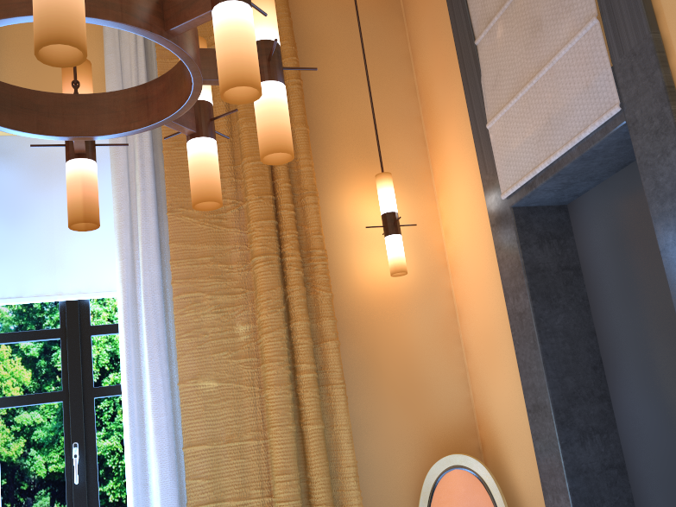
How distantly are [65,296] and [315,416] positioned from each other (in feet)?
4.46

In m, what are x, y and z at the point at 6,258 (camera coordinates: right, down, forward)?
(-1.59, 0.02, 3.75)

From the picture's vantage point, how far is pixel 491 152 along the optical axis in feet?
11.5

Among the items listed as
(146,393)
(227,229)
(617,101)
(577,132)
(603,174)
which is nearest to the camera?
(617,101)

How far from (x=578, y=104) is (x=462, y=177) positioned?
3.71 feet

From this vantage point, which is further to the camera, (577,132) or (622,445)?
(622,445)

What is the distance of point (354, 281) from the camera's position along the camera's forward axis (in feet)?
12.9

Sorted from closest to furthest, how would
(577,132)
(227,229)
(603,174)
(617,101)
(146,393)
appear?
(617,101) → (577,132) → (603,174) → (146,393) → (227,229)

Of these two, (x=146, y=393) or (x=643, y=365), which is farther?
(x=146, y=393)

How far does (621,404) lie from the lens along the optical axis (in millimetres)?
3154

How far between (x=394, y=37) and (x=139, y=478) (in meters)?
2.75

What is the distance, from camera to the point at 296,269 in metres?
3.64

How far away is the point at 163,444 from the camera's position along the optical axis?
131 inches

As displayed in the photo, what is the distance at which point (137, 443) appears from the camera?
133 inches

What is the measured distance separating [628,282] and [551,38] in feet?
3.36

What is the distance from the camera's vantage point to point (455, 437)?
384 cm

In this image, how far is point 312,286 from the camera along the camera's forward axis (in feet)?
12.2

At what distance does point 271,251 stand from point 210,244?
0.95 feet

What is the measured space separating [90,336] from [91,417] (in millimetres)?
387

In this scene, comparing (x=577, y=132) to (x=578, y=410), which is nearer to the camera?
(x=577, y=132)

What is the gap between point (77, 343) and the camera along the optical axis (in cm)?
373

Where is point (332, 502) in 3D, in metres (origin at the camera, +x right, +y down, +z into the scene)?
(-0.02, 1.10, 3.41)

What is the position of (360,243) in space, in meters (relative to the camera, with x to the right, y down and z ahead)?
(0.12, -0.05, 4.01)
